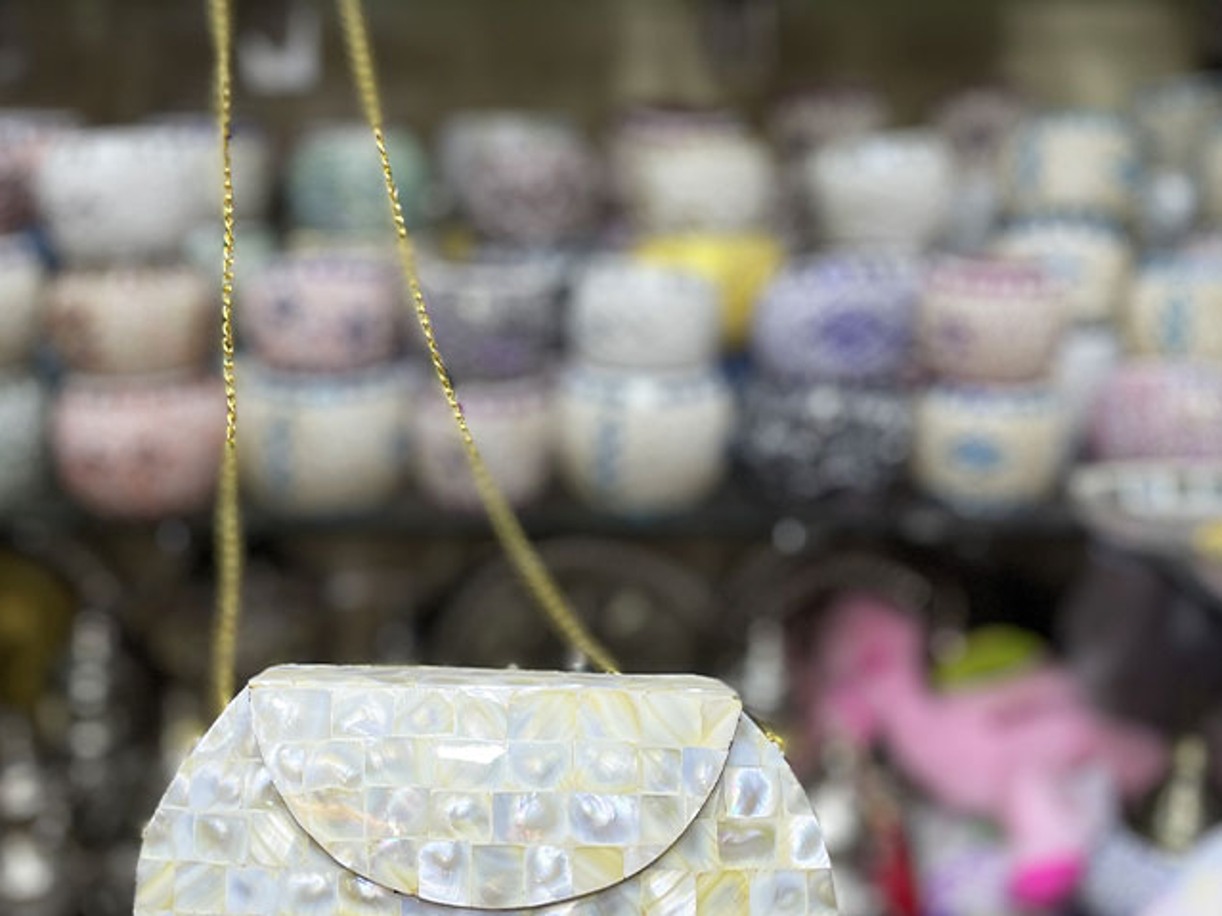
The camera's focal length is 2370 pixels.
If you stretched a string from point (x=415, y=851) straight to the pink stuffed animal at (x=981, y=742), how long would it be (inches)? 24.0 inches
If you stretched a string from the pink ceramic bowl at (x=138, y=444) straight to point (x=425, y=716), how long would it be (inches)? 20.0 inches
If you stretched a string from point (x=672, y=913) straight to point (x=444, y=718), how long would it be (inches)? 3.8 inches
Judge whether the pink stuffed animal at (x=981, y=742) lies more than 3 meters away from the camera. No
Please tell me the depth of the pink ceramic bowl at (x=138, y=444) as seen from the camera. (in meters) 1.222 meters
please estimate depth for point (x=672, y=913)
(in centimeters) 75.9 centimeters
